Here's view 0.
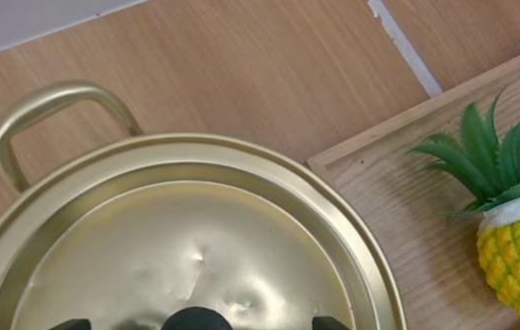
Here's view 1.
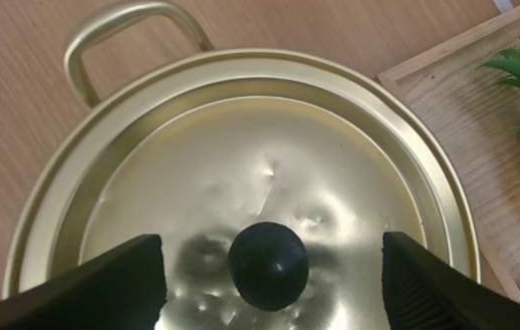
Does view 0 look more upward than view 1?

yes

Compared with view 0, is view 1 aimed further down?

yes

